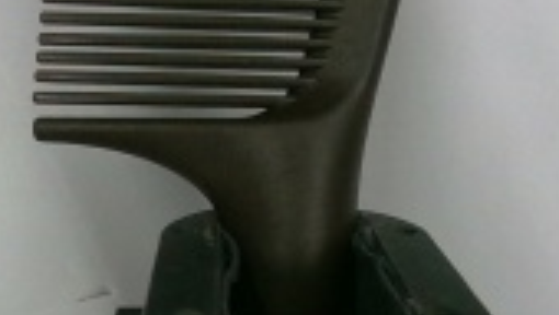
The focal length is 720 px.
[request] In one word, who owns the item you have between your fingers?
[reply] Unknown.
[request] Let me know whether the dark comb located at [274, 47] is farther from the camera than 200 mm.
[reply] No.
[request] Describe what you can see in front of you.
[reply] A dark brownish comb with long, widely spaced teeth pointing left is in view, its handle running down between the two dark fingers of my gripper. Behind it is a plain pale grey surface with a small faint mark near the lower left.
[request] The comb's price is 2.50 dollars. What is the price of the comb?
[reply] The comb's price is 2.50 dollars.
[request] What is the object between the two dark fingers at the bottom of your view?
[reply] A wide-toothed comb.
